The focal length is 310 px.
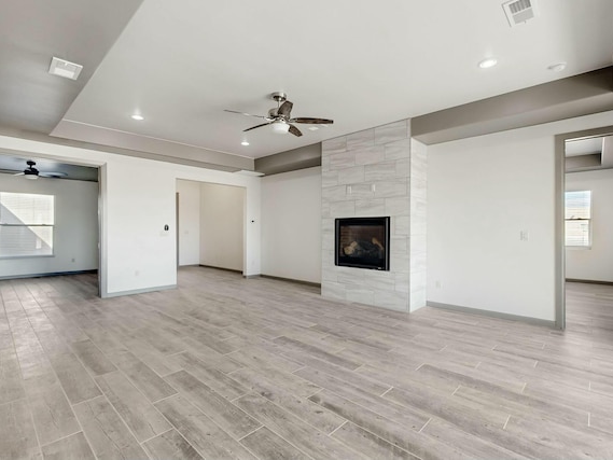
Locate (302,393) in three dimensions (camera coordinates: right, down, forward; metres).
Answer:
(-0.04, 1.27, 2.41)

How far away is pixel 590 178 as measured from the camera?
24.4 ft

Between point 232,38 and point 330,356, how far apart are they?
10.2 feet

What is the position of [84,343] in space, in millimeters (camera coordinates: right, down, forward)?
(-2473, 1257, 3354)

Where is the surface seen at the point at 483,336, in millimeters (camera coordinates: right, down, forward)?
(2076, 1259, 3791)

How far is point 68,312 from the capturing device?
4552 mm

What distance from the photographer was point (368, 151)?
526cm

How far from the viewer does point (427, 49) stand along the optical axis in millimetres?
2936

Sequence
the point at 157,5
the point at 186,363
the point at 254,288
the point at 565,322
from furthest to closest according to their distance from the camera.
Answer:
the point at 254,288 → the point at 565,322 → the point at 186,363 → the point at 157,5

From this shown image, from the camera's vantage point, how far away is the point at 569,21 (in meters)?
2.60

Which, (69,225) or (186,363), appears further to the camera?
(69,225)

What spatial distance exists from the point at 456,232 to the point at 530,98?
6.53ft

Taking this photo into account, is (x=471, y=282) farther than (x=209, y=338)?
Yes

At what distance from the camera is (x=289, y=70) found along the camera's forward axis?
10.7 feet

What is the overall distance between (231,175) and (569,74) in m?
6.21

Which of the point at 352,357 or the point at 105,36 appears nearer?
the point at 105,36

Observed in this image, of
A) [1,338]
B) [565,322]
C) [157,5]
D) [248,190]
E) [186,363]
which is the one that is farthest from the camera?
[248,190]

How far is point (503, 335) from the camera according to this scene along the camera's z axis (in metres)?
3.84

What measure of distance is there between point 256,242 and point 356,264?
3523mm

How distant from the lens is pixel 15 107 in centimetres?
371

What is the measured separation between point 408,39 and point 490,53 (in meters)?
0.87

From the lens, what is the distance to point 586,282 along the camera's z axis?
24.5 feet

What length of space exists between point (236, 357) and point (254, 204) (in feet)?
18.0
